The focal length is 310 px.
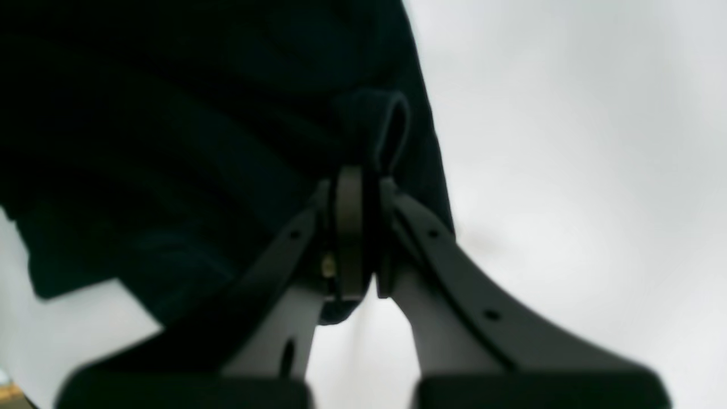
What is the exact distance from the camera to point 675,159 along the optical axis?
15.8cm

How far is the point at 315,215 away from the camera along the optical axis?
0.307 ft

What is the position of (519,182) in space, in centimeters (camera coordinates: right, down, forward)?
(8.9, -1.3, 17.8)

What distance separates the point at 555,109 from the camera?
0.554 ft

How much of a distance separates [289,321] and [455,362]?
36 millimetres

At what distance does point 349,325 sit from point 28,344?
0.329 m

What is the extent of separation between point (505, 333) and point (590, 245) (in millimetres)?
157

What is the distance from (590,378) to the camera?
37 mm

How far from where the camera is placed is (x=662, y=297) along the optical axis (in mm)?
166

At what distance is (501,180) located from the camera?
18.0 centimetres

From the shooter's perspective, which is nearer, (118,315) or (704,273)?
(704,273)

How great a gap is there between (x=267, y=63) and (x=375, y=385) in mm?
217

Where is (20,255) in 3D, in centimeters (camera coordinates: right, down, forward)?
(-31.6, 4.6, 28.1)

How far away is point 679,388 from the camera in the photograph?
0.554ft

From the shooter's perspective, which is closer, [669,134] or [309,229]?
[309,229]

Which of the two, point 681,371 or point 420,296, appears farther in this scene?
point 681,371

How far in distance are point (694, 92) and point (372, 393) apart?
255 millimetres

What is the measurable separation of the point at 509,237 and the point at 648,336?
91 millimetres

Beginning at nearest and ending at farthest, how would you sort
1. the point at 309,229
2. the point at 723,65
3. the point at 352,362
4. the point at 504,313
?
1. the point at 504,313
2. the point at 309,229
3. the point at 723,65
4. the point at 352,362

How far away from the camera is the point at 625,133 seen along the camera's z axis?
162 mm

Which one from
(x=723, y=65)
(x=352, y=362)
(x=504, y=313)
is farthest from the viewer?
(x=352, y=362)

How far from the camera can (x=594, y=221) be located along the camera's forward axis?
0.170 m

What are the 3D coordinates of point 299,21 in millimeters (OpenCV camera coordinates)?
(-35, -100, 170)
